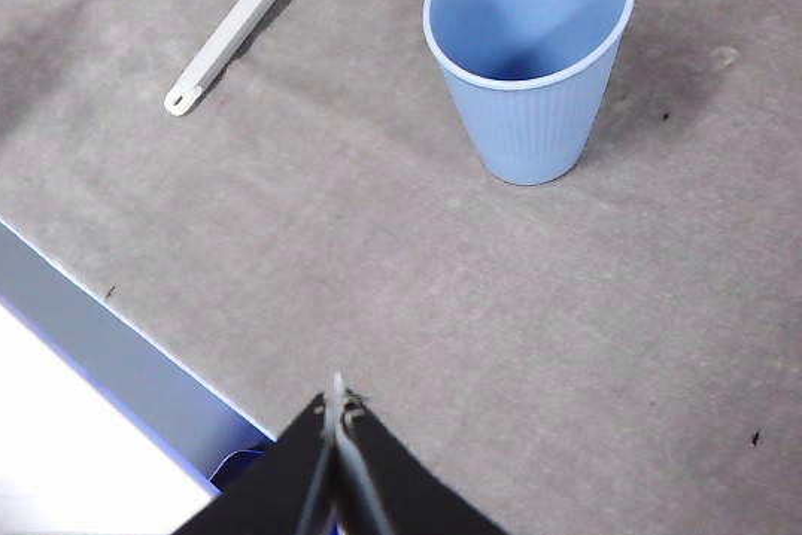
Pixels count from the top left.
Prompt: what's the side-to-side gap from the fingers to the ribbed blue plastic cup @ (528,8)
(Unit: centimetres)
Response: Close to 8.8 centimetres to the right.

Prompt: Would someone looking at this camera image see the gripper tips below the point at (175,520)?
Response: No.

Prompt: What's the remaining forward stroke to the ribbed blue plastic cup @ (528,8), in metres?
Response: Around 0.218 metres to go.

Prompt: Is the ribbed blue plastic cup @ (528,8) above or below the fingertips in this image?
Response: In the image, the ribbed blue plastic cup @ (528,8) is above the fingertips.

